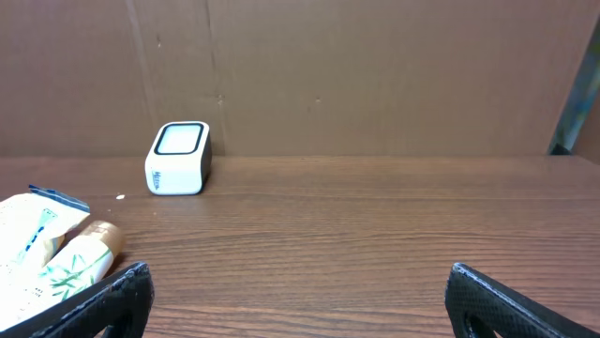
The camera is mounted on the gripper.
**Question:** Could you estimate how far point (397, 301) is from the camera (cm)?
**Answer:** roughly 30.4 cm

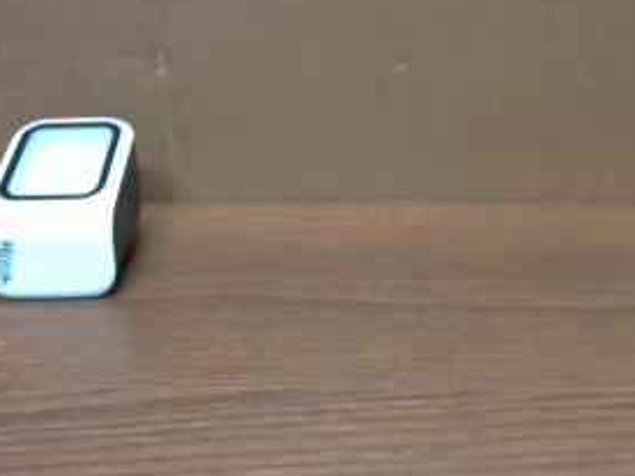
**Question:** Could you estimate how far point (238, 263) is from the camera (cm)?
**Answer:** roughly 55.1 cm

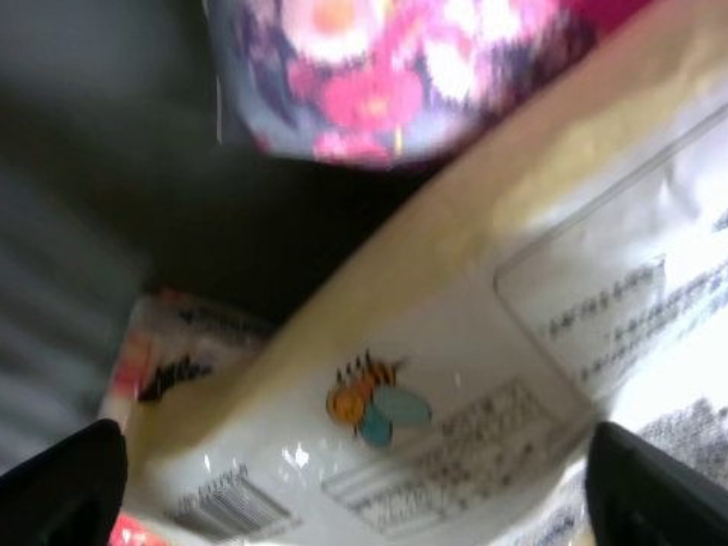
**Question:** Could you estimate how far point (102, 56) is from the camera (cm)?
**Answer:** roughly 11.4 cm

